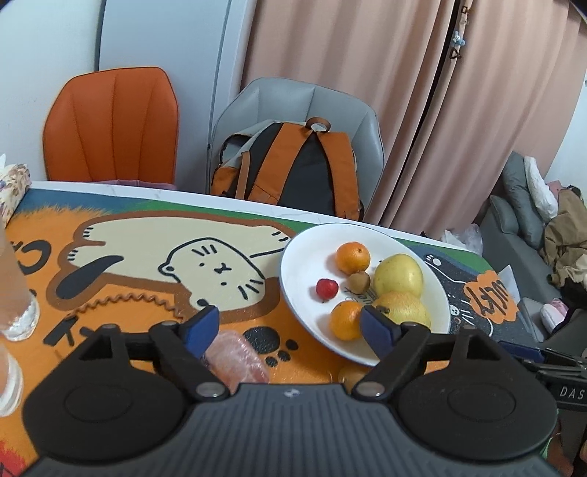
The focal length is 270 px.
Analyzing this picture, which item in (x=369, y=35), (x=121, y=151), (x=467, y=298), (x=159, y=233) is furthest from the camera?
(x=369, y=35)

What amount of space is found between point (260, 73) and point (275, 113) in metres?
0.683

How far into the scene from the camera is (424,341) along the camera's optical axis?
8.4 cm

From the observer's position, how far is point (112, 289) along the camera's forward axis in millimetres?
251

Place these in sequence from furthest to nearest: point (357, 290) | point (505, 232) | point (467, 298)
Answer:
point (505, 232) → point (467, 298) → point (357, 290)

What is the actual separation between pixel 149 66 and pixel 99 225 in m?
0.720

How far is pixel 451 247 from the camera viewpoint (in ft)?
1.577

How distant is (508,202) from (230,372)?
7.363 feet

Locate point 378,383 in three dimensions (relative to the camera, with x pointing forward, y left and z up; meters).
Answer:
(0.063, -0.023, -0.037)

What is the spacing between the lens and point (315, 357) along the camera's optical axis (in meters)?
0.251

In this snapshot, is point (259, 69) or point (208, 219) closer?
point (208, 219)

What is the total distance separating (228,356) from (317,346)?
0.094m

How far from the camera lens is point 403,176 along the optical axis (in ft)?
5.147

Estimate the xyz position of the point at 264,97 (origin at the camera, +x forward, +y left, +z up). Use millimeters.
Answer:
(700, 74, 419)

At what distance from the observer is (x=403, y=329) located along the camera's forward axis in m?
0.101

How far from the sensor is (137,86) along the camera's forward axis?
0.689m

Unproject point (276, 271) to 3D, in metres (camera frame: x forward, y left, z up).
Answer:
(0.331, 0.016, -0.033)

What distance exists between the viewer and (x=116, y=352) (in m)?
0.071

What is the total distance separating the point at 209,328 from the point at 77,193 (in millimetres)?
423

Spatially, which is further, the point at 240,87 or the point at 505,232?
the point at 505,232

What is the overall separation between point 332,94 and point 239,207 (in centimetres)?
53.7

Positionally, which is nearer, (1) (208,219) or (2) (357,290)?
(2) (357,290)

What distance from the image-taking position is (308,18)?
3.272 feet
